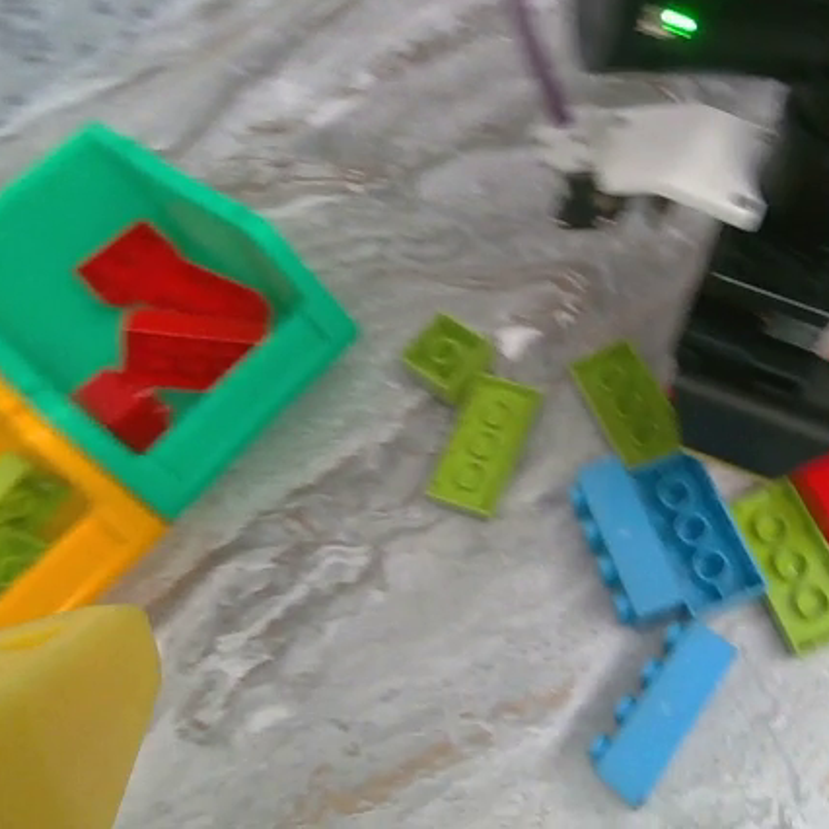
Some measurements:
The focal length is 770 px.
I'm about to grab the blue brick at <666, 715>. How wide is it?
About 2.1 cm

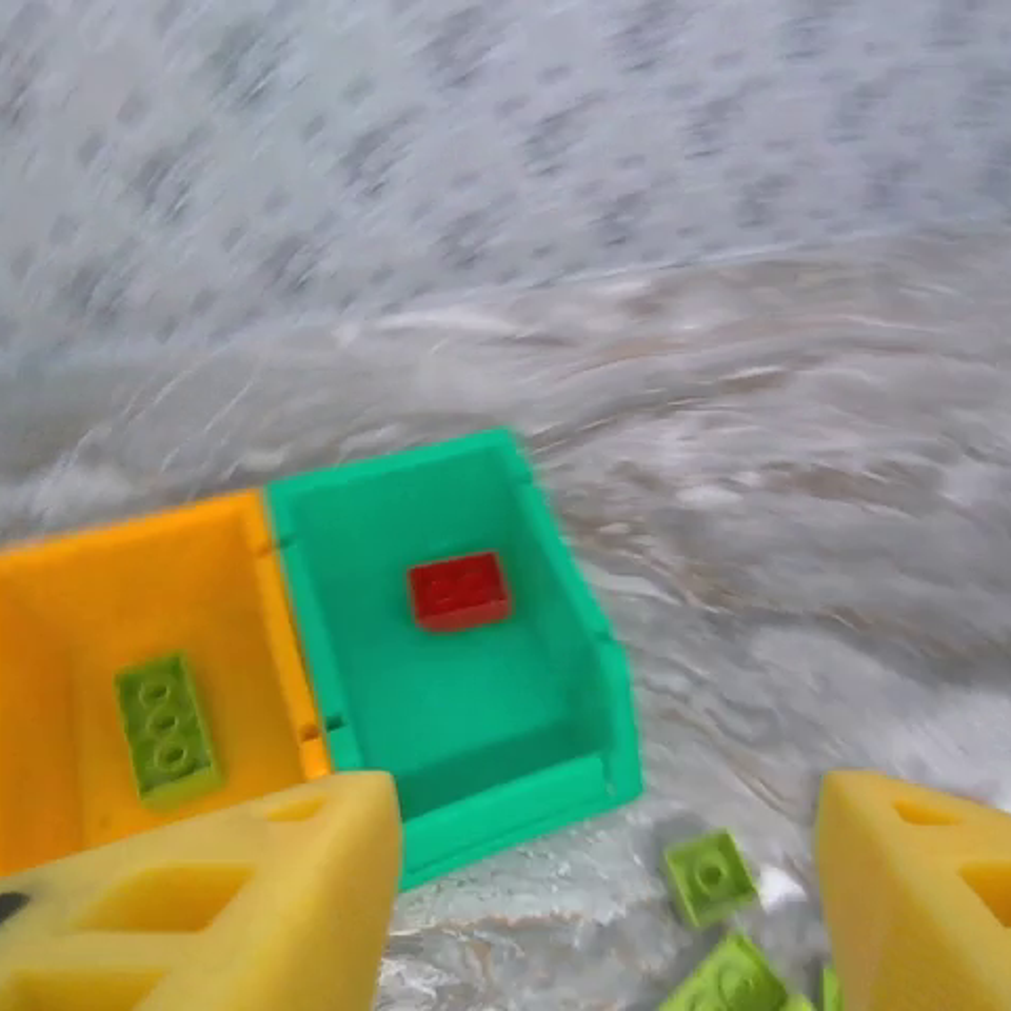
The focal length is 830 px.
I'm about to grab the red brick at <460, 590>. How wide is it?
About 5.0 cm

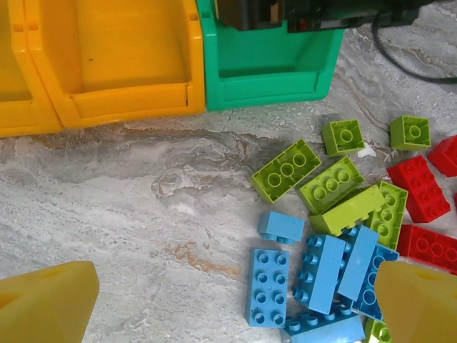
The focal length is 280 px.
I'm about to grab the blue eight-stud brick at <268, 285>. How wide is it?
About 3.4 cm

